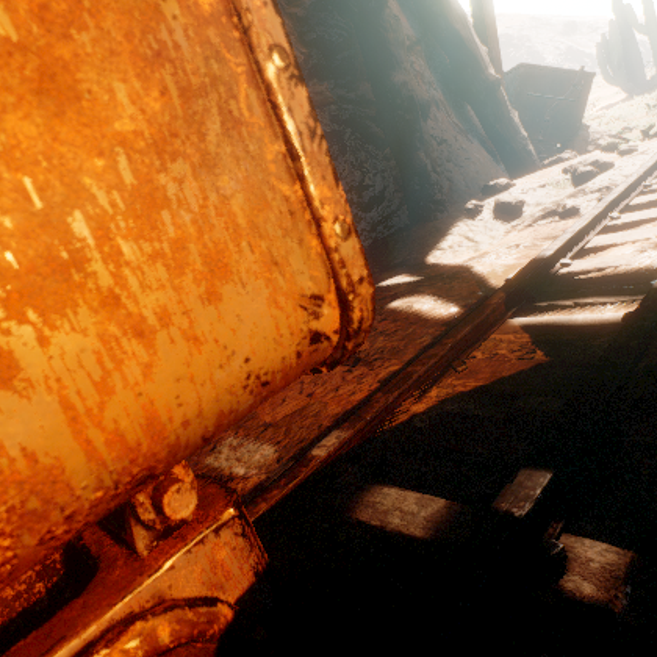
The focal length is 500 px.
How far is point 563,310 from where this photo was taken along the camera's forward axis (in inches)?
95.5

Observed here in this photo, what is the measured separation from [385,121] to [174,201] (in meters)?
4.90

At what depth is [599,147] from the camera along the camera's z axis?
5.91 m

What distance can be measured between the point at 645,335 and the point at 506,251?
6.79 feet

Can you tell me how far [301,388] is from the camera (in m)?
2.46

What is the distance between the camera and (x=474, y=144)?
594 centimetres

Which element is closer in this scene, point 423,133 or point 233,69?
point 233,69

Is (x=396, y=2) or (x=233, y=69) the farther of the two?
(x=396, y=2)

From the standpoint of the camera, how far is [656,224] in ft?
10.1

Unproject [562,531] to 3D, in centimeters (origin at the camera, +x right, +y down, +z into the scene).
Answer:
(54, 47, 121)

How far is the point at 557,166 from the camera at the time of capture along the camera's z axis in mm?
5683

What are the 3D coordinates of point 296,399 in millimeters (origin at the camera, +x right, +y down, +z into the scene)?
(-161, 340, 2390)

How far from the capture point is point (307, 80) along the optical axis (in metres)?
4.55

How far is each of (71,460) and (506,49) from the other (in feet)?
198

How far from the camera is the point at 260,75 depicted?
1.97 ft

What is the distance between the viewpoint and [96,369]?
0.46 metres

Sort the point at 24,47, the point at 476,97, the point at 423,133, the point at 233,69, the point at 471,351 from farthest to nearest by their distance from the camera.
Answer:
1. the point at 476,97
2. the point at 423,133
3. the point at 471,351
4. the point at 233,69
5. the point at 24,47

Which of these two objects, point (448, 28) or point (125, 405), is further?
point (448, 28)

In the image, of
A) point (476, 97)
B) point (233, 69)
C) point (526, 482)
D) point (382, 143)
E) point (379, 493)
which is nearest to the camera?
point (233, 69)

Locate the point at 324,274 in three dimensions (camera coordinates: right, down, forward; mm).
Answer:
(-7, -71, 663)

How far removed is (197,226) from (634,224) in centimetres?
341

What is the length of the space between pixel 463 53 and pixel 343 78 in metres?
1.66

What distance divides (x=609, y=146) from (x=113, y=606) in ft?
21.6
